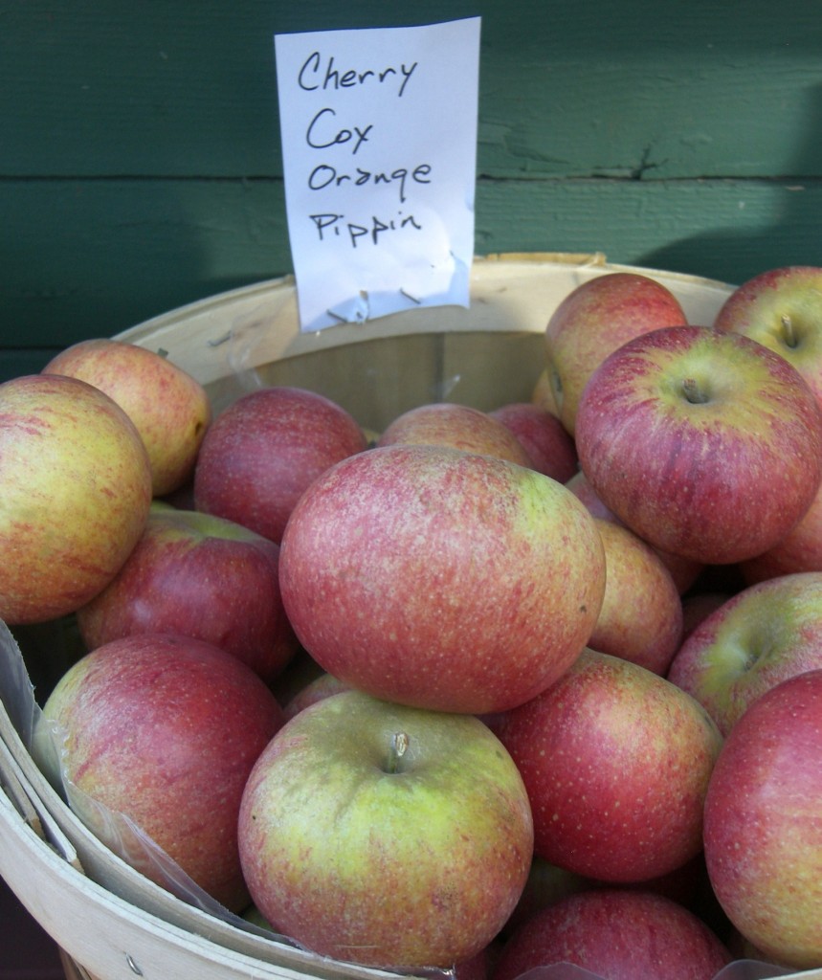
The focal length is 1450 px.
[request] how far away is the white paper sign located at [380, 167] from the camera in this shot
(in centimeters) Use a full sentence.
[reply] The white paper sign located at [380, 167] sits 57.7 centimeters from the camera.
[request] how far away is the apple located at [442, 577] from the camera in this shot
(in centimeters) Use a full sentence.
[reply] The apple located at [442, 577] sits 36.5 centimeters from the camera.
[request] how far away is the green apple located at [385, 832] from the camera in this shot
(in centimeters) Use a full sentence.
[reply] The green apple located at [385, 832] sits 34.5 centimeters from the camera.
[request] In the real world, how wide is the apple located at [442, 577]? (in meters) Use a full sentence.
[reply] The estimated width of the apple located at [442, 577] is 0.083 meters.
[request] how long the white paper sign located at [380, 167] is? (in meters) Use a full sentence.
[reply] The longest side of the white paper sign located at [380, 167] is approximately 0.115 meters.
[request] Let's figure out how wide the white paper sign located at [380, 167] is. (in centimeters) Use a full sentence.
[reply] Side to side, the width of the white paper sign located at [380, 167] is about 7.6 centimeters.
